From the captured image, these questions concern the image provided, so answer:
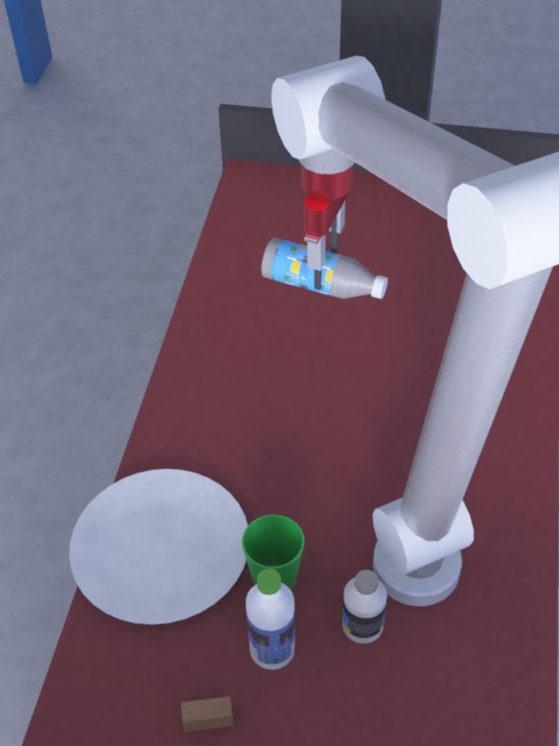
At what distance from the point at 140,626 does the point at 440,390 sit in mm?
599

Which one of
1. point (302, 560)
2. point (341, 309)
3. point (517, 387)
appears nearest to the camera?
point (302, 560)

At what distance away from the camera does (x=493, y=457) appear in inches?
63.97

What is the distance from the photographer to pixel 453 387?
3.561 feet

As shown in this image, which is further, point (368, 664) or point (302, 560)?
point (302, 560)

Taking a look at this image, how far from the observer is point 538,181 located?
871 mm

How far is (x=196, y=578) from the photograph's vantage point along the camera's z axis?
148.7 cm

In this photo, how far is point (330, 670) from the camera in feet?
4.577

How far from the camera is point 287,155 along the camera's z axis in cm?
211.1

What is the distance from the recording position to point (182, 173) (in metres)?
3.409

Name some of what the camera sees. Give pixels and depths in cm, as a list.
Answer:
- plate [159, 546]: 152.4 cm

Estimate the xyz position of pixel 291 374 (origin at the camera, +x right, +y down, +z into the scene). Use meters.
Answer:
(0.020, 0.003, 1.748)

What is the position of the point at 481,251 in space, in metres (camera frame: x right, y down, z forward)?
(0.176, -0.106, 0.896)

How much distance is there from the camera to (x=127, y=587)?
58.26 inches

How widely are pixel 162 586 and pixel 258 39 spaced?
2.932m

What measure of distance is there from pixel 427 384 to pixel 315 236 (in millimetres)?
508

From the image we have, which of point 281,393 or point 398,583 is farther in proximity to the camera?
point 281,393

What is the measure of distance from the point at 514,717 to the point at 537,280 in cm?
68.3
